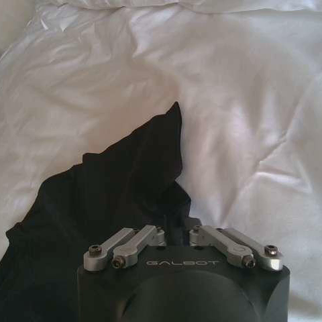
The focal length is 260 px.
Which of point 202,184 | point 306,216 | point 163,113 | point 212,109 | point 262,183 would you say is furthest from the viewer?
point 163,113

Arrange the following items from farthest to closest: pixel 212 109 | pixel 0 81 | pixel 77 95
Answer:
pixel 0 81, pixel 77 95, pixel 212 109

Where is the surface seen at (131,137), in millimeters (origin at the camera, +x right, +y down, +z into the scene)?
(-36, -28, 321)

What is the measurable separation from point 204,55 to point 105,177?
0.613ft

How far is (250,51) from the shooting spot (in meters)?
0.26

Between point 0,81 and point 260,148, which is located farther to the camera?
point 0,81

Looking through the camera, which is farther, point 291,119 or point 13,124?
point 13,124

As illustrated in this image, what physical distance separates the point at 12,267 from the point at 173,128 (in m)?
0.34

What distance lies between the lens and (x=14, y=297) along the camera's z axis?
1.193 feet

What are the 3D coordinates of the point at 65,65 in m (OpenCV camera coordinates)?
(-0.224, -0.225, 0.618)

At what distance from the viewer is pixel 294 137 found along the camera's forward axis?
201 millimetres

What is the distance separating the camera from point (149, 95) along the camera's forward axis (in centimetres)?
33.2

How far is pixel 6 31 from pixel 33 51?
254.6 centimetres

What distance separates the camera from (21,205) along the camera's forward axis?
46.2 centimetres

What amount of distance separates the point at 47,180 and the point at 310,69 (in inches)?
14.56

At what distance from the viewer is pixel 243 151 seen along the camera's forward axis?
21.9cm

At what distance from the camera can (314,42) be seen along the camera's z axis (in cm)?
21.9

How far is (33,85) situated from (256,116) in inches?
23.77

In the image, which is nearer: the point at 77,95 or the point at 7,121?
the point at 77,95

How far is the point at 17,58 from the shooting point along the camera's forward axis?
0.97 m

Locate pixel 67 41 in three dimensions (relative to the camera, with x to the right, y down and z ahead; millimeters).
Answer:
(-248, -316, 697)

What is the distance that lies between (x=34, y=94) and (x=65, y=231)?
1.361ft

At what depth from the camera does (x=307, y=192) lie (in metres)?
0.19
